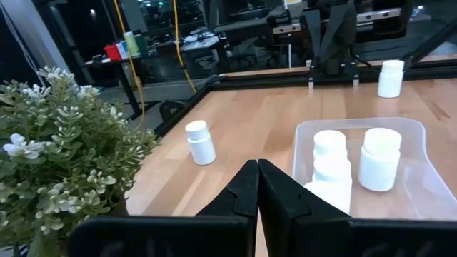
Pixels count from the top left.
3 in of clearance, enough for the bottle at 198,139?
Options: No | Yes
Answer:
Yes
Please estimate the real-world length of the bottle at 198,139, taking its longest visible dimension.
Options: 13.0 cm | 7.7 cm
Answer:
7.7 cm
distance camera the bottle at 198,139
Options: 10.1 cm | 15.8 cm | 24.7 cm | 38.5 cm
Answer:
38.5 cm
